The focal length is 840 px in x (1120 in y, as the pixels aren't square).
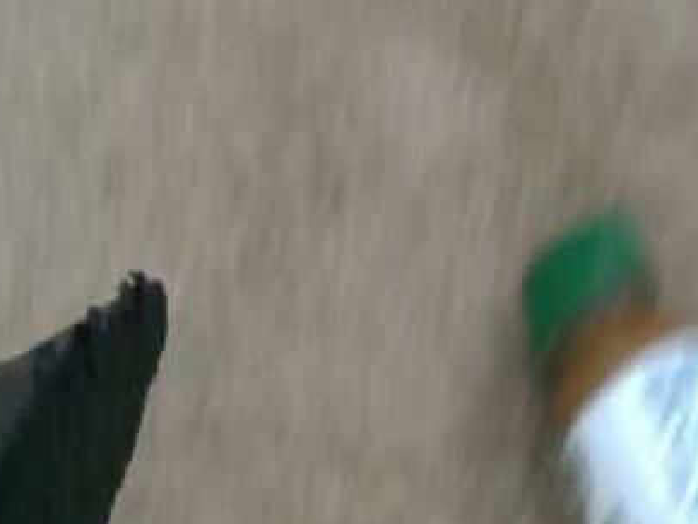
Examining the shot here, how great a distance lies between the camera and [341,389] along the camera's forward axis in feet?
0.880

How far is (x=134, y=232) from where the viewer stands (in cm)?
27.9

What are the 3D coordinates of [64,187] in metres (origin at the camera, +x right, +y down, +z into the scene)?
(-0.091, -0.018, 0.280)

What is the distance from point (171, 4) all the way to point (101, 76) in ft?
0.127

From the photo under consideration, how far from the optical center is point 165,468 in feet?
0.801

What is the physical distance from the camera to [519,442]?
27.2 centimetres

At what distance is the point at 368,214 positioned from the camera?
302 mm

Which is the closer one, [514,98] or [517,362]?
[517,362]

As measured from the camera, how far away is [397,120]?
1.073ft

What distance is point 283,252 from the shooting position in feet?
0.943

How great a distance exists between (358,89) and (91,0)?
100mm

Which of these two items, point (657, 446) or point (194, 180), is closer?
point (657, 446)

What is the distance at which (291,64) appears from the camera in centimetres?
32.8

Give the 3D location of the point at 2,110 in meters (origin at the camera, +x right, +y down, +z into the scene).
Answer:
(-0.113, -0.037, 0.289)

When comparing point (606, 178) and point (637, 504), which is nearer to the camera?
point (637, 504)

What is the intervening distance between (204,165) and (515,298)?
116 millimetres

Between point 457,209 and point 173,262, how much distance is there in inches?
4.15
